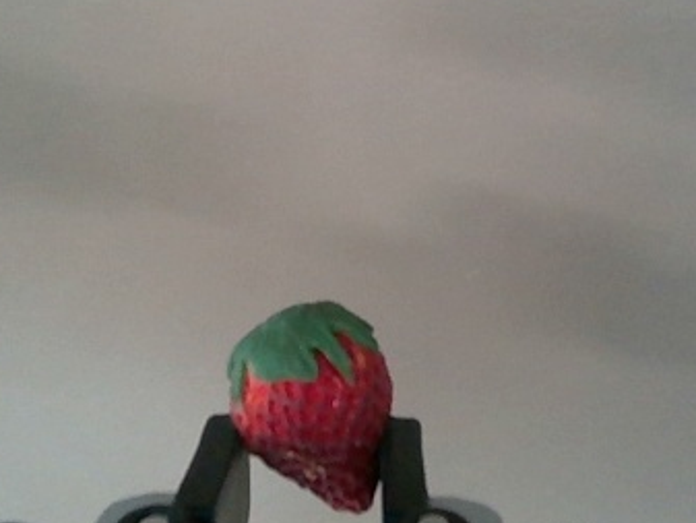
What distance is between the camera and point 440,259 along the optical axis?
29.5cm

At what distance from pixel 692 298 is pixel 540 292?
0.05m

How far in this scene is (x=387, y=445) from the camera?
150mm

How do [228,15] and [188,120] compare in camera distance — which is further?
[188,120]

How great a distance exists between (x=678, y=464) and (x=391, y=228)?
6.04 inches

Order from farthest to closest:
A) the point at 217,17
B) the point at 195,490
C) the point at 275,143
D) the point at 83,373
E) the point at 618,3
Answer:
1. the point at 83,373
2. the point at 275,143
3. the point at 217,17
4. the point at 618,3
5. the point at 195,490

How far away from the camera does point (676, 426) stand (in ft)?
1.04

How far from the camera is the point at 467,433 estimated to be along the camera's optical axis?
333mm

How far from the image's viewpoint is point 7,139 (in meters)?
0.29

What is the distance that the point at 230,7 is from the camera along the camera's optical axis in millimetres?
258

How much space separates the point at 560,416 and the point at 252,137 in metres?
0.16

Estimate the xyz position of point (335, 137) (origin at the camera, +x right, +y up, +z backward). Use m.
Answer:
(-0.004, 0.043, -0.276)

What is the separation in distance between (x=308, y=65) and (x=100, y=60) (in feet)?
0.24

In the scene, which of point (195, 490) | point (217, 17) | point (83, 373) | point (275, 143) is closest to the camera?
point (195, 490)

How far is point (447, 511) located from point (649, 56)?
0.18 m

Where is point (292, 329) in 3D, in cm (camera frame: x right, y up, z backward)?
(-1.0, -1.2, -15.1)

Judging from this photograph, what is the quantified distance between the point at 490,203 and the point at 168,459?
18.7 cm

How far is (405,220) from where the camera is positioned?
0.29 metres

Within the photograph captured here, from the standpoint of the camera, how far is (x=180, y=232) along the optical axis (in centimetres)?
30.5

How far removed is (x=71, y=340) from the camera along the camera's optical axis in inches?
13.31

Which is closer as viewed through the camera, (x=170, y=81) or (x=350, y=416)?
(x=350, y=416)

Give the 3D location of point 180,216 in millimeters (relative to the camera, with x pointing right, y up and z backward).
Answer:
(-62, 17, -301)

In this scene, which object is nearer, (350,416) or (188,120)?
(350,416)
